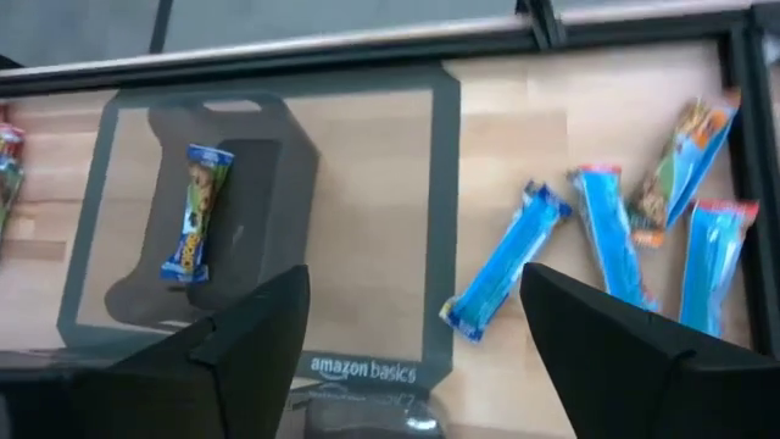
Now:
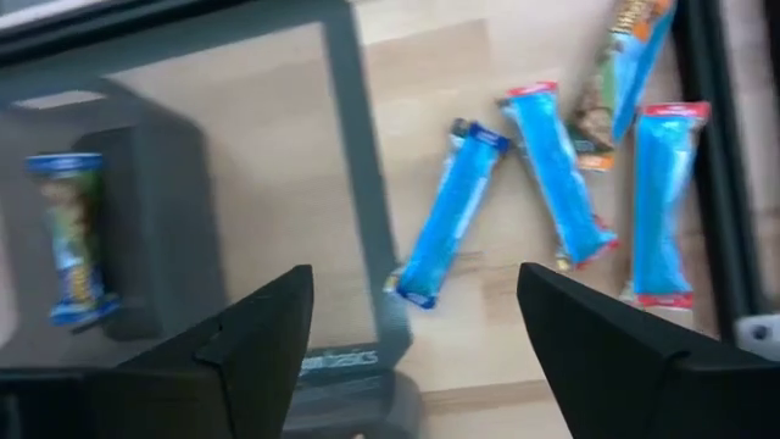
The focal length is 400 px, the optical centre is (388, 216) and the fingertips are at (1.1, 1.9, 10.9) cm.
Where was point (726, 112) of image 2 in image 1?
[777, 217]
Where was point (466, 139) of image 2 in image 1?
[534, 199]
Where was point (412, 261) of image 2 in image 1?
[468, 291]
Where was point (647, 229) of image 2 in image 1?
[693, 308]
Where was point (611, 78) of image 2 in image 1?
[670, 173]
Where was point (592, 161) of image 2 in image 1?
[645, 237]
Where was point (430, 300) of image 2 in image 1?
[477, 332]
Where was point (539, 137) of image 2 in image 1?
[600, 206]
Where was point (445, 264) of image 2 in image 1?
[497, 301]
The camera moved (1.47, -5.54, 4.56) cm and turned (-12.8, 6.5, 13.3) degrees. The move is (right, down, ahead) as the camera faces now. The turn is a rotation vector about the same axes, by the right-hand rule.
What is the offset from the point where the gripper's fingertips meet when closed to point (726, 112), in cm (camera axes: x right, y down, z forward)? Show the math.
In image 1: (777, 217)
Lens distortion: small
With the camera's turn undone = (777, 217) rotated by (12.8, -6.5, -13.3) degrees = (693, 50)
Shift in y = 50 - 112 = -62 px
Pixels from centre = 50 - 216 = -166 px
Depth = (focal length * move down - pixels from centre * move ahead) / shift = (400 * (-5.54) - (-166) * 4.56) / (-62) = (-2216 - (-756.96)) / (-62) = -1459.04 / (-62) = 23.5 cm
Right of the camera ≈ 20.2 cm
Down from the camera ≈ -6.2 cm
Offset = (right, down, depth) - fingertips = (20.2, -6.2, 23.5) - (1.1, 1.9, 10.9) = (19.1, -8.1, 12.6) cm
Between the fingers? no
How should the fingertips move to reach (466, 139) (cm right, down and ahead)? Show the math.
In image 1: (534, 199)
Lens distortion: small
With the camera's turn undone = (534, 199) rotated by (12.8, -6.5, -13.3) degrees = (472, 81)
Shift in y = 81 - 139 = -58 px
Pixels from centre = 81 - 216 = -135 px
Depth = (focal length * move down - pixels from centre * move ahead) / shift = (400 * (-5.54) - (-135) * 4.56) / (-58) = (-2216 - (-615.6)) / (-58) = -1600.4 / (-58) = 27.6 cm
Right of the camera = (x - centre x) * depth / focal length = (466 - 388) * 27.6 / 400 = 5.4 cm
Down from the camera = (y - centre y) * depth / focal length = (139 - 216) * 27.6 / 400 = -5.3 cm
Offset = (right, down, depth) - fingertips = (5.4, -5.3, 27.6) - (1.1, 1.9, 10.9) = (4.3, -7.2, 16.7) cm
Between the fingers? no
